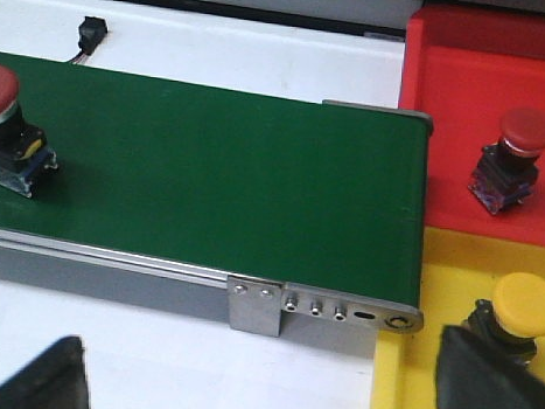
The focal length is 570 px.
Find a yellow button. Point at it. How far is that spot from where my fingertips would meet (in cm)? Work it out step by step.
Where the fingertips would meet: at (273, 375), depth ≈ 11.7 cm
Yellow button: at (528, 306), depth ≈ 31.2 cm
Forward = object depth - fingertip depth = 31.2 - 11.7 = 19.5 cm
Right of the fingertips ≈ 14.2 cm
Down from the fingertips ≈ 1.6 cm
Distance = sqrt(forward^2 + right^2 + down^2) = sqrt(19.5^2 + 14.2^2 + 1.6^2) = 24.2 cm
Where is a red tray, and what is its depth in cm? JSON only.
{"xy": [479, 62], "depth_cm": 53.7}
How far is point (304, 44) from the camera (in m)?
0.55
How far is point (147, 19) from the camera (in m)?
0.57
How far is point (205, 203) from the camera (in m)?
0.36
